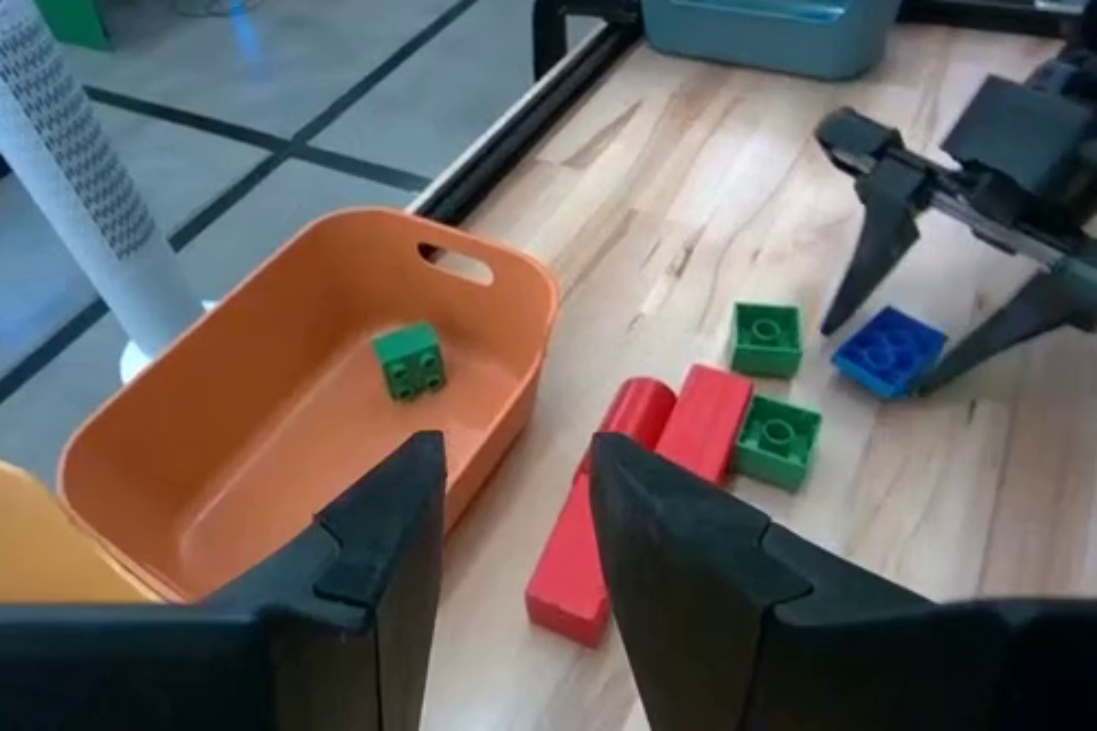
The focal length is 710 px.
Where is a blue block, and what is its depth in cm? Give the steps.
Pixel: (894, 347)
Edge pixels: (863, 327), (917, 375)
Apparent size = √((917 - 863)² + (375 - 327)²) = 72 px
True size ≈ 3.3 cm
Depth = focal length × true size / apparent size = 710 × 3.3 / 72 = 32.5 cm
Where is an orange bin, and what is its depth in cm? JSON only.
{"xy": [259, 420], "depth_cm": 37.7}
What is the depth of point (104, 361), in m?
1.729
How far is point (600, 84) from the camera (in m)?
0.592
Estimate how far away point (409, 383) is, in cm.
38.0
